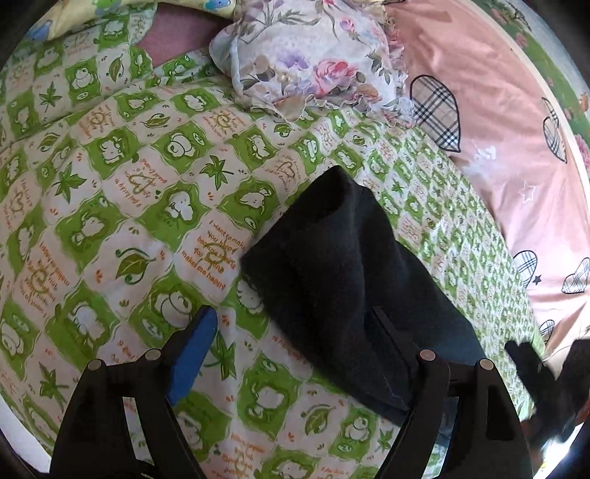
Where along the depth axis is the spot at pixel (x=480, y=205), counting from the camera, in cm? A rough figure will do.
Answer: About 41 centimeters
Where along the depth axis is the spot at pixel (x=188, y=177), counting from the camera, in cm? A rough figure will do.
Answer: About 15 centimeters
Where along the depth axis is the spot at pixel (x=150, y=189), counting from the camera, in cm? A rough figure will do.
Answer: About 13 centimeters
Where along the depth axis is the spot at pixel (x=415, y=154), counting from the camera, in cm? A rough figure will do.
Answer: About 37 centimeters
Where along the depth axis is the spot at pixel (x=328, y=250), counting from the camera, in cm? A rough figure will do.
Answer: About 15 centimeters
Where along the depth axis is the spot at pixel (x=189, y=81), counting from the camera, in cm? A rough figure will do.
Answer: About 21 centimeters
